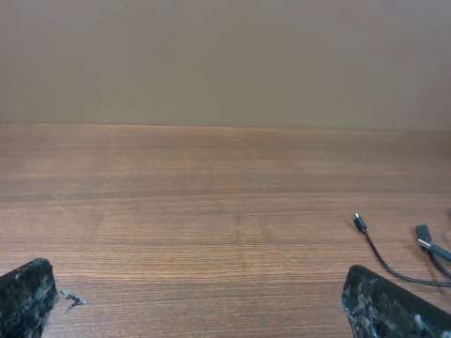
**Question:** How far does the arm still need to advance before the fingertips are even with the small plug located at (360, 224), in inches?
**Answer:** 9.2 inches.

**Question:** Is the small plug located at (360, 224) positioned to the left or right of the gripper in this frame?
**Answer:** Right.

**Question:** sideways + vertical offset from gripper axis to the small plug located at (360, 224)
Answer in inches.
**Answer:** 7.6 inches right, then 6.0 inches down.

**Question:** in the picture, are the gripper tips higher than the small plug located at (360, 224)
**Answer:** No.

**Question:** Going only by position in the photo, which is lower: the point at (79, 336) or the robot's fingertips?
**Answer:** The point at (79, 336).

